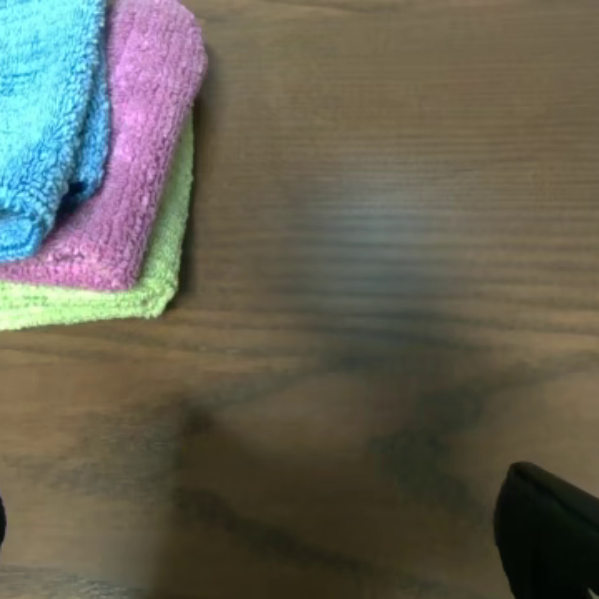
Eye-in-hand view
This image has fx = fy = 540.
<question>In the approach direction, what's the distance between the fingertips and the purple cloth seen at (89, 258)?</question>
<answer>Approximately 87 mm.</answer>
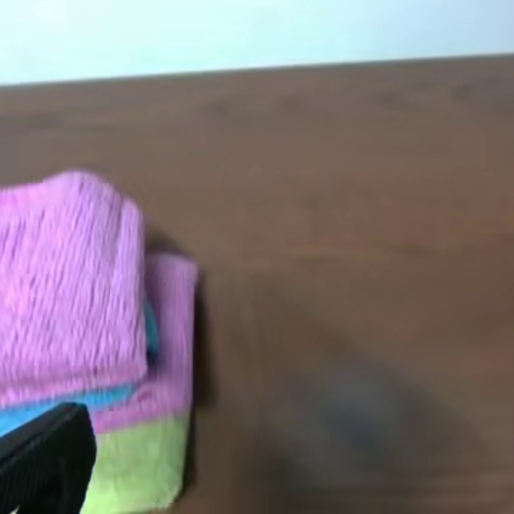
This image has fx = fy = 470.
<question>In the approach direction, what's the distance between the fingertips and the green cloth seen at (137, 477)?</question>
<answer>Approximately 85 mm.</answer>
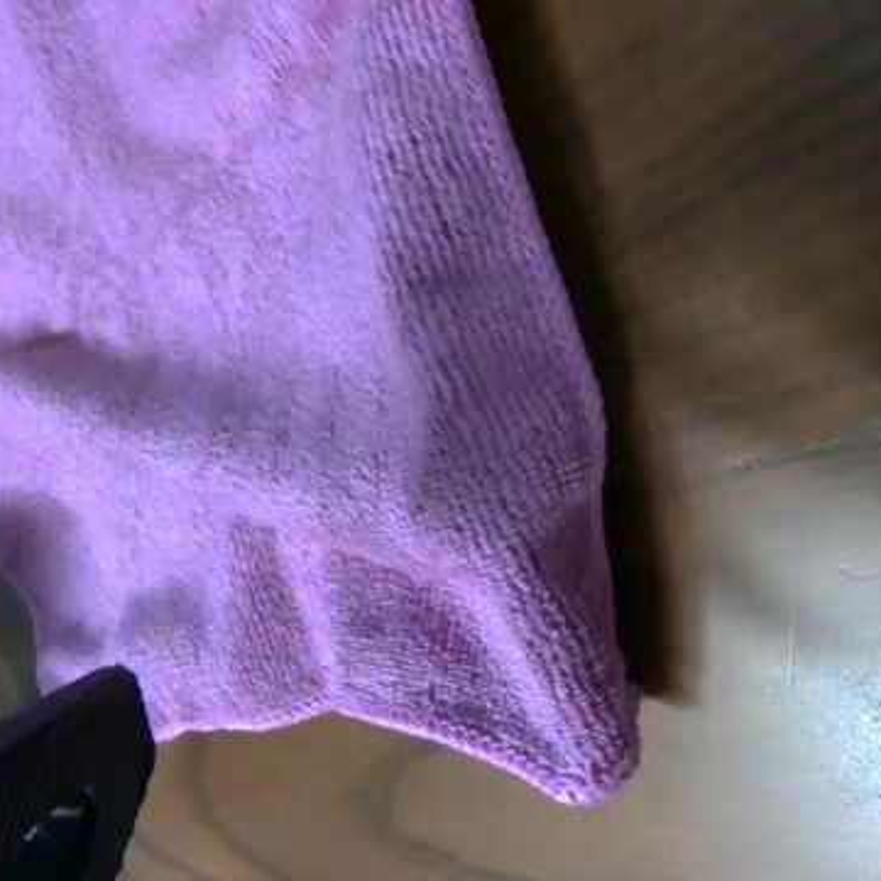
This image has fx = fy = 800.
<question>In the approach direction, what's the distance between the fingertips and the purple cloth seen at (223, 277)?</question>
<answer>Approximately 107 mm.</answer>
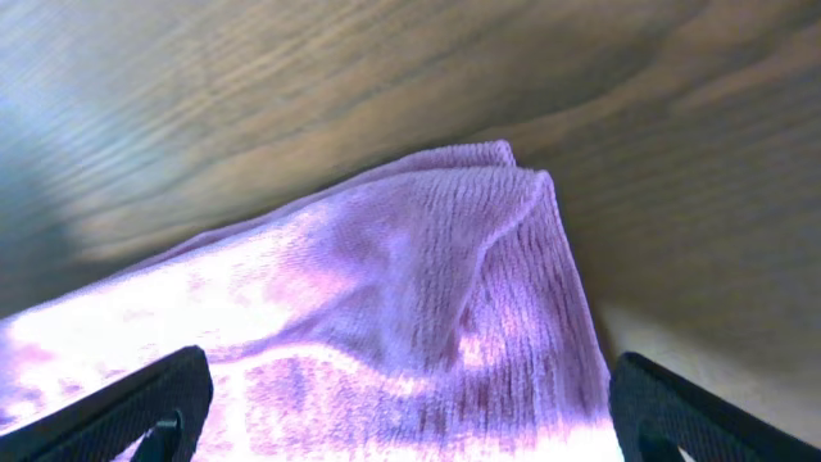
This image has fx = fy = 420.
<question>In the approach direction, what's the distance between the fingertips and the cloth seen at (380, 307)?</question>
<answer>Approximately 41 mm.</answer>
